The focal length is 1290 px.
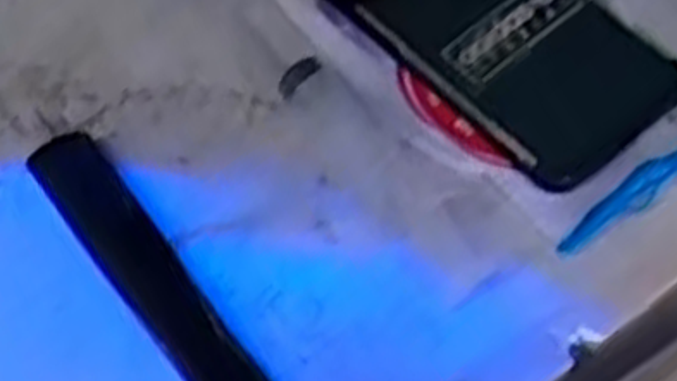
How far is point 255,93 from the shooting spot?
1.746ft

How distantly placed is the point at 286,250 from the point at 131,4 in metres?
0.135

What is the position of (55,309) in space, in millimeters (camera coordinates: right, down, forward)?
(-105, 44, 474)

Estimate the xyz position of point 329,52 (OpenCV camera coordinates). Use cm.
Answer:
(-0.4, -5.7, 53.6)

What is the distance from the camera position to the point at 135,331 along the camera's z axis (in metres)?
0.467

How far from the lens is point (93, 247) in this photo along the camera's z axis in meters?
0.478

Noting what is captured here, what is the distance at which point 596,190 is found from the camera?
51.8 cm

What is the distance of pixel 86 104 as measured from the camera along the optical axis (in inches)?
20.62

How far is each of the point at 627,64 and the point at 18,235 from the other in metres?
0.254

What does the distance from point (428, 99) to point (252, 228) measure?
0.094 metres

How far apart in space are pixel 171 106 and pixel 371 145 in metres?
0.085

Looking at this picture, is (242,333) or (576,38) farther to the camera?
(576,38)

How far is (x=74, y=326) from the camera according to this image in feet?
1.542

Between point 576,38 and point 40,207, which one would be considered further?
point 576,38

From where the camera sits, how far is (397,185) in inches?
19.81

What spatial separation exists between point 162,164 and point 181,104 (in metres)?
0.032

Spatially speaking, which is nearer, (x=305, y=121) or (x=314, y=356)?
(x=314, y=356)

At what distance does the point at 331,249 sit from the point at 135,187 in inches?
3.18

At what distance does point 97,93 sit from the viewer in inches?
20.75

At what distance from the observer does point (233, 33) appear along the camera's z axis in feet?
1.787

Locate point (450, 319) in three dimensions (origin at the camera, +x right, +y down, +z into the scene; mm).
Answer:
(41, 48, 488)
